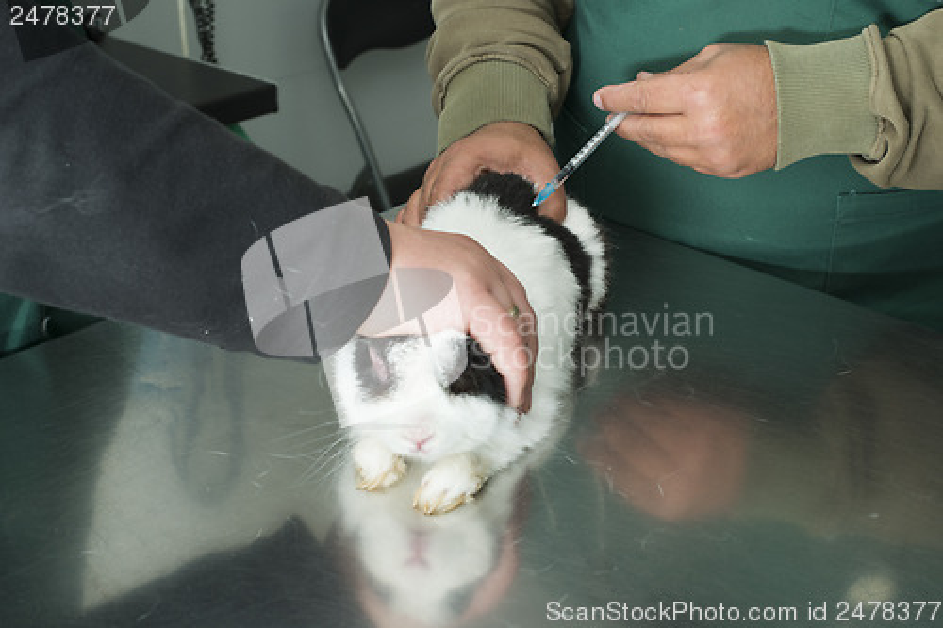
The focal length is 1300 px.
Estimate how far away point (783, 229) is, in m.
1.022
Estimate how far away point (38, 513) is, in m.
0.833
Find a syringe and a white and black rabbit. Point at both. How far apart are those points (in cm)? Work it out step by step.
Syringe: pixel (579, 157), depth: about 98.5 cm
White and black rabbit: pixel (474, 400), depth: about 85.1 cm
Offset across the image: about 19.2 cm
Depth offset = 98.5 - 85.1 = 13.4 cm
Distance = sqrt(offset across the image^2 + depth offset^2) = sqrt(19.2^2 + 13.4^2) = 23.4 cm
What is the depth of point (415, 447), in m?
0.854
